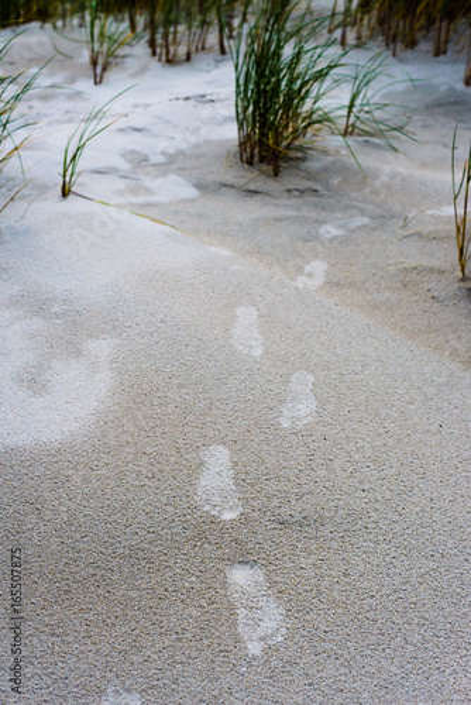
| the footprint at pixel 255,608 aperture needed (metres) | 0.09 |
| the footprint at pixel 255,608 ↔ the dune grass clump at pixel 81,144 distance (metres) | 2.21 |
| depth to the footprint at pixel 255,608 (metres) | 2.07 |
